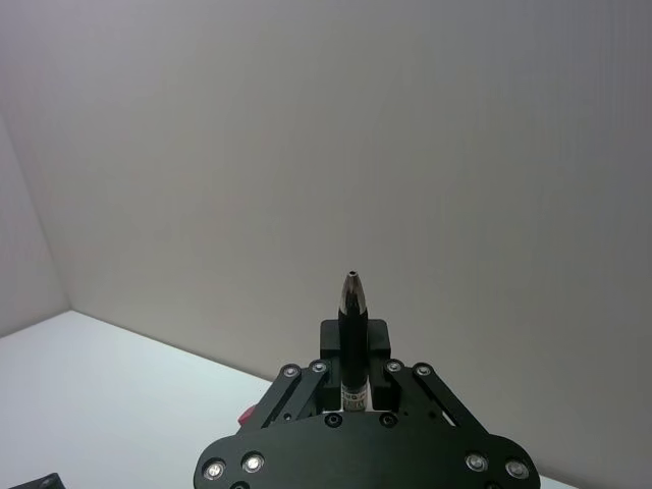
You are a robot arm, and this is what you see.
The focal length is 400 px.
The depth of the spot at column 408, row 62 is 27.5 cm.
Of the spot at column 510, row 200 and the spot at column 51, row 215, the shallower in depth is the spot at column 510, row 200.
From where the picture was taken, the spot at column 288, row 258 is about 40.9 cm away.
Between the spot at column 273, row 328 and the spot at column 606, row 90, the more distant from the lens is the spot at column 273, row 328.
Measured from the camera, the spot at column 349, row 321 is 15.5 cm away.
